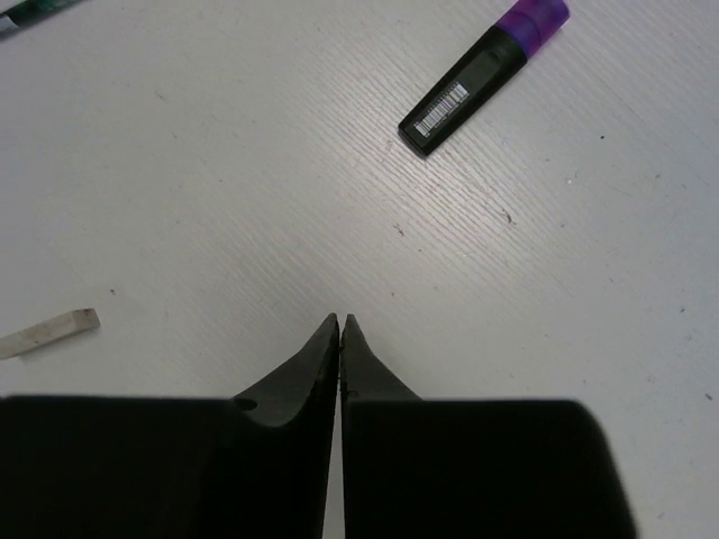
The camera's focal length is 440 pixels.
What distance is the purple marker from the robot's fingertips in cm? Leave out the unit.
17.9
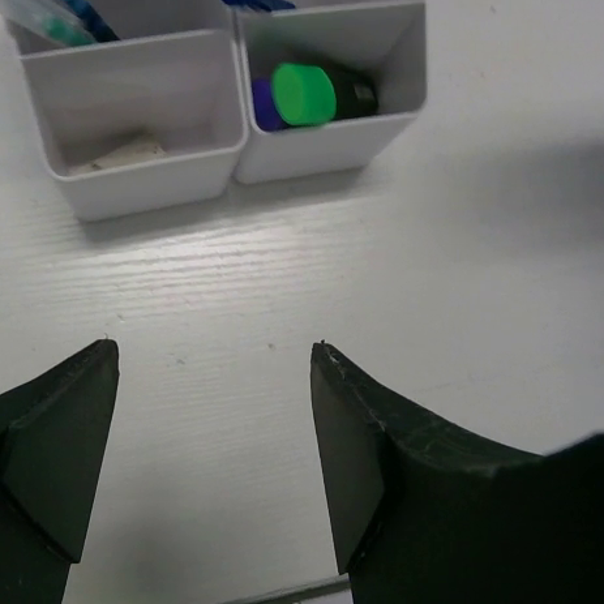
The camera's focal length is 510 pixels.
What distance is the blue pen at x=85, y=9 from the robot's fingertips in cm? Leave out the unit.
18.1
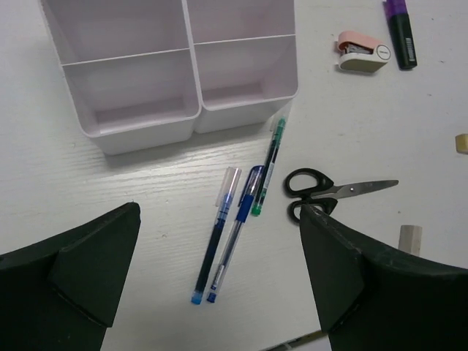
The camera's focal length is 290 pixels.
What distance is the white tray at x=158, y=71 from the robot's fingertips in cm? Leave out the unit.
14.4
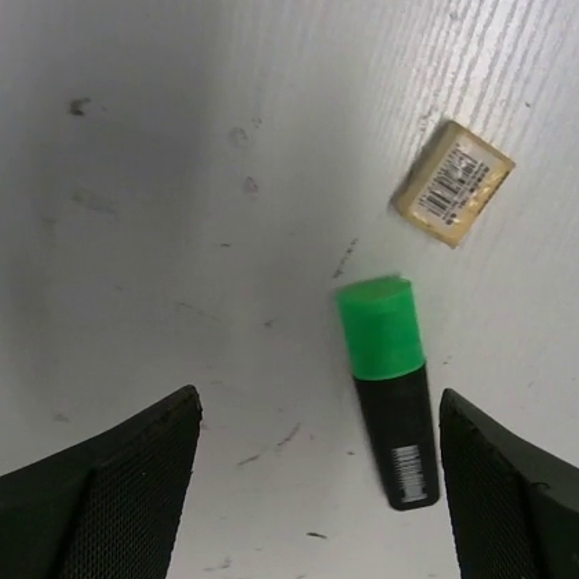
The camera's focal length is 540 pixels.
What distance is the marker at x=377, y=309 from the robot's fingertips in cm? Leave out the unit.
4.6
